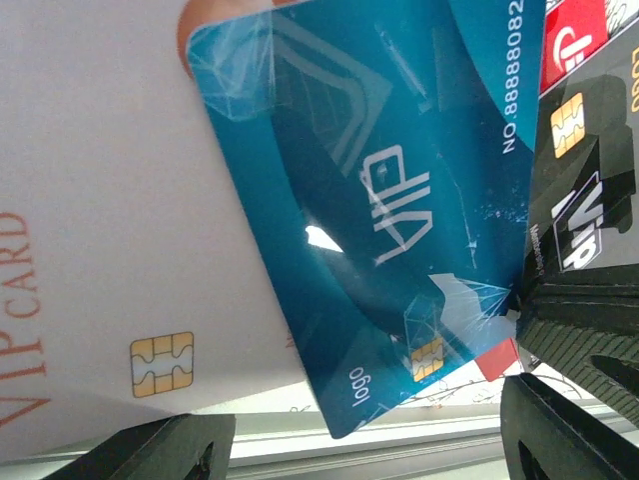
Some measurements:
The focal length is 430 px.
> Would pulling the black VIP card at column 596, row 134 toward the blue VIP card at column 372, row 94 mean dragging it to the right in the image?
No
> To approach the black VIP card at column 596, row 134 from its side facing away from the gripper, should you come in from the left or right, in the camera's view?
Right
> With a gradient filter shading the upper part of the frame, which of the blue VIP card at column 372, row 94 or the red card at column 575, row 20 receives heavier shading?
The red card
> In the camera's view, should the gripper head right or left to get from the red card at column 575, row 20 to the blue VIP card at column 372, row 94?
Left
